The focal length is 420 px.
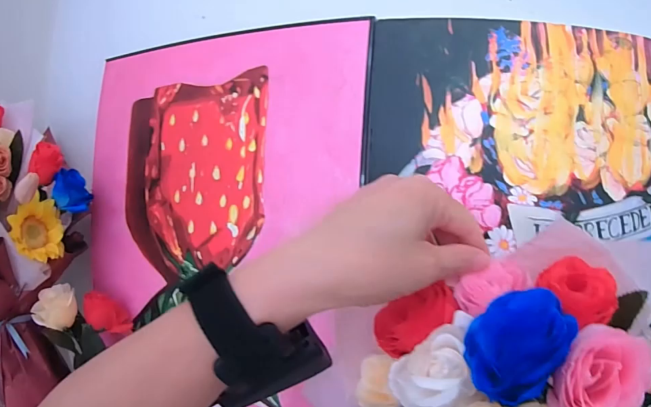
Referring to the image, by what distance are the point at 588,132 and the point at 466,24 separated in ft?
0.60

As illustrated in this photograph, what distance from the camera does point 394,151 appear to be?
0.46 m

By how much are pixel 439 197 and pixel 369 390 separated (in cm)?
12.7

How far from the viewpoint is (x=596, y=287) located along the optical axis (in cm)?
18.3

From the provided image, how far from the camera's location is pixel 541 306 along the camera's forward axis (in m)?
0.18

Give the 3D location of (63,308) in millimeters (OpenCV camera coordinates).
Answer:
(-346, 131, 452)

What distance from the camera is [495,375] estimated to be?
17.0 centimetres

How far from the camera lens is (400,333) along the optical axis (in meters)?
0.22

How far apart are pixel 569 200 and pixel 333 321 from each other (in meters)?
0.31

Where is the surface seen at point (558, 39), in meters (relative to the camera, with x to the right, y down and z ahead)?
(0.256, -0.188, 0.388)

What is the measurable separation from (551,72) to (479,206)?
0.569ft

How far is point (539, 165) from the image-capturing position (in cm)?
40.4

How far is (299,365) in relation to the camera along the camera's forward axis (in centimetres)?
21.2

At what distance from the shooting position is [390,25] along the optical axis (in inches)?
17.77

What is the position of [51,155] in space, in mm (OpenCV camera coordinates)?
(-365, -63, 460)

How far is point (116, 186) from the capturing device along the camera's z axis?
569 millimetres

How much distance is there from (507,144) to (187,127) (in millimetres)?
397

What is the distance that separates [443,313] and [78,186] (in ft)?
1.61
